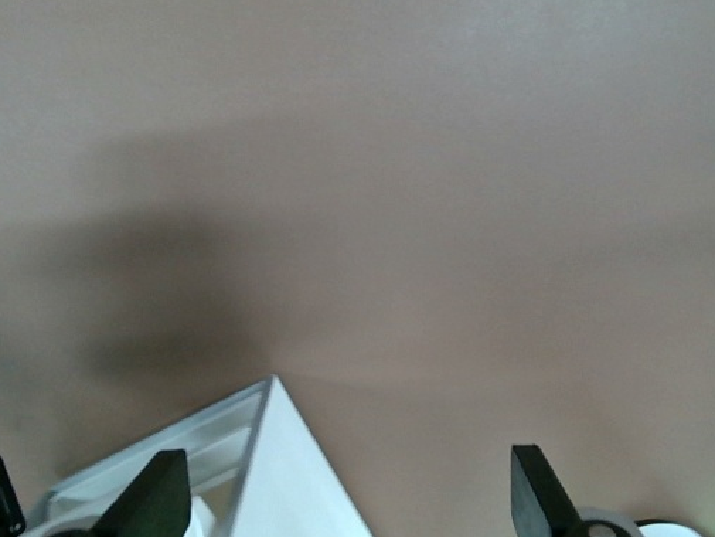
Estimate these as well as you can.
Q: Estimate the camera's range to point (300, 488). I need it in meters.
A: 0.49
Q: i need the depth for point (521, 462)
I need it in meters.
A: 0.14
Q: Would point (299, 13) be more than 0.91 m from the camera in this shot?
A: No.
Q: Tell me the distance between the camera and point (181, 370). I need it in meters.
A: 0.58
Q: Estimate the camera's range to point (184, 99). I need it in meters.
A: 0.51
Q: Estimate the real-world distance between point (33, 340) and point (300, 488). I need it in meters.
A: 0.31
Q: Could you estimate how far point (33, 340) is from the camera in meters?
A: 0.57
Q: At what distance from the camera does point (470, 129) appear in meters?
A: 0.51
